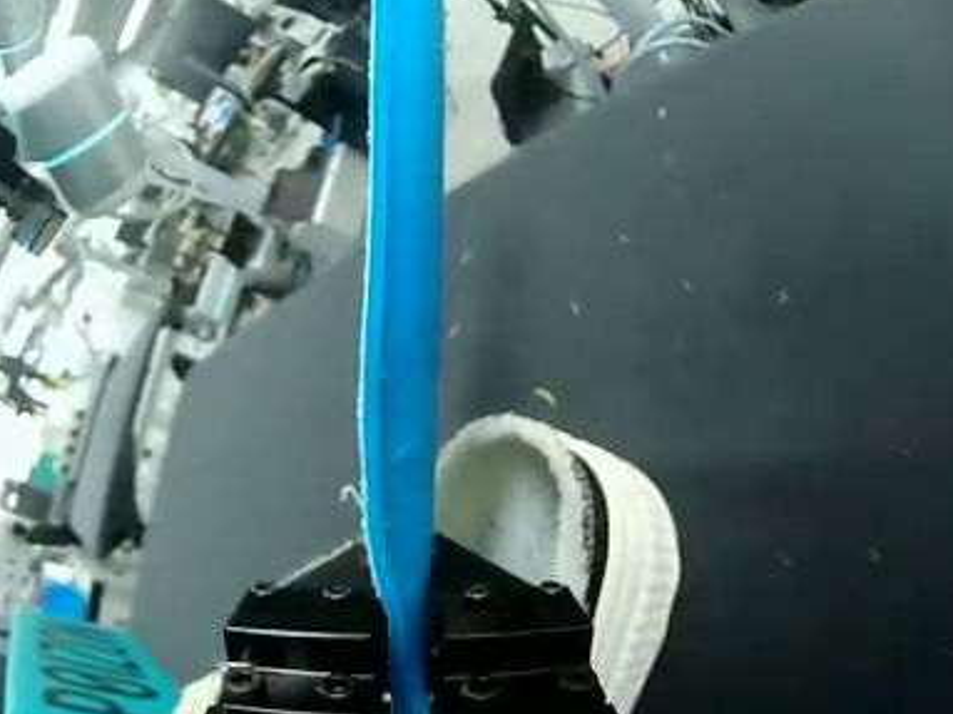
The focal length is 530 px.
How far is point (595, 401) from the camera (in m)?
0.179
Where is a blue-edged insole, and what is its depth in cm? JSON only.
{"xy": [396, 292], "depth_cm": 7.7}
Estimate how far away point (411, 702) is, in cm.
8.5
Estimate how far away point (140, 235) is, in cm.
331.6
